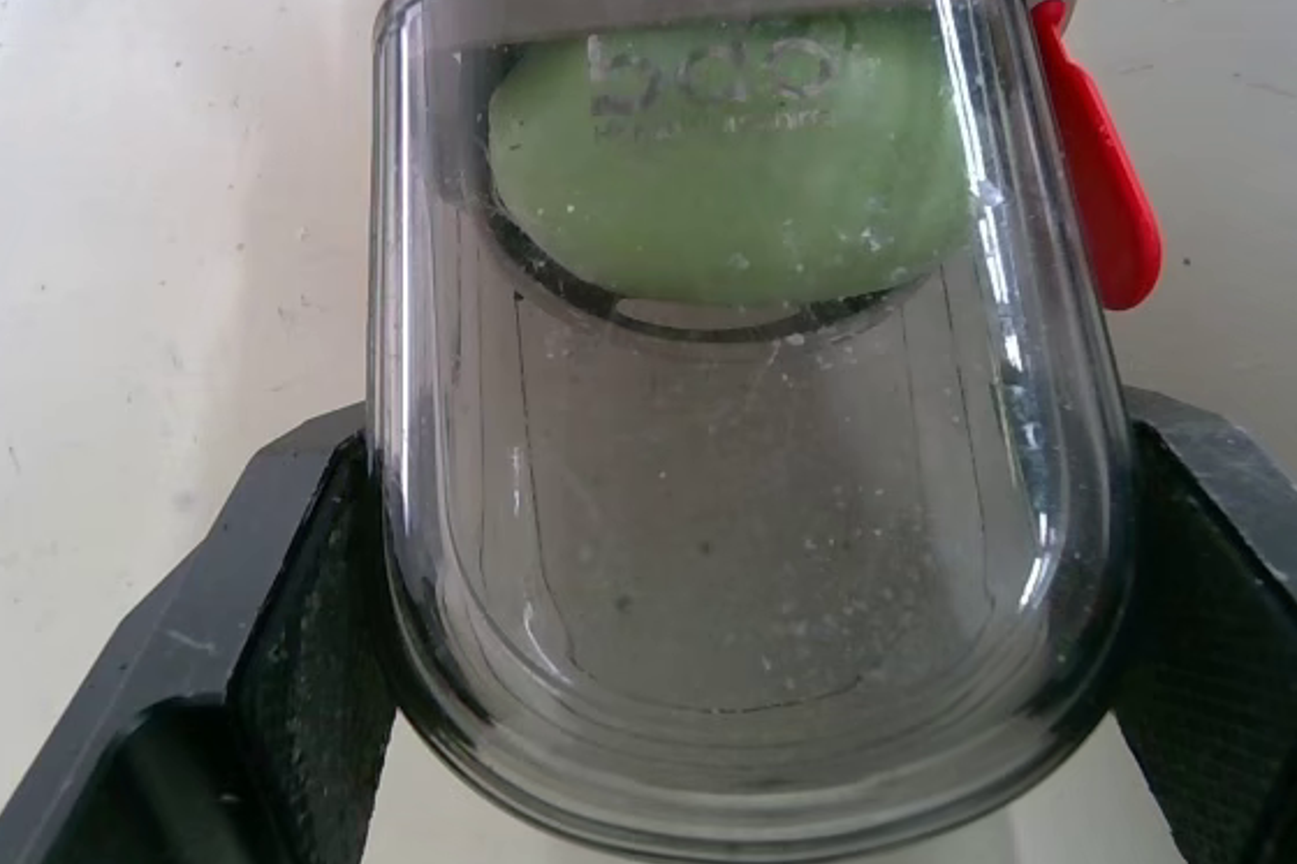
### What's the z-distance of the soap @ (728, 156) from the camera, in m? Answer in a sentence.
The range from the camera to the soap @ (728, 156) is 0.076 meters.

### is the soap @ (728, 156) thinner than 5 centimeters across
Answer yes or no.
yes

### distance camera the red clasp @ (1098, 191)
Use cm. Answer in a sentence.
In camera coordinates, the red clasp @ (1098, 191) has a depth of 9.2 centimeters.

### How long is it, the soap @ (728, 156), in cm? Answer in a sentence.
The object referred to as the soap @ (728, 156) is roughly 3.9 centimeters long.

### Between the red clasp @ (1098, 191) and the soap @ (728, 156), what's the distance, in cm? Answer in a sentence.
The distance separating the red clasp @ (1098, 191) and the soap @ (728, 156) is roughly 4.2 centimeters.

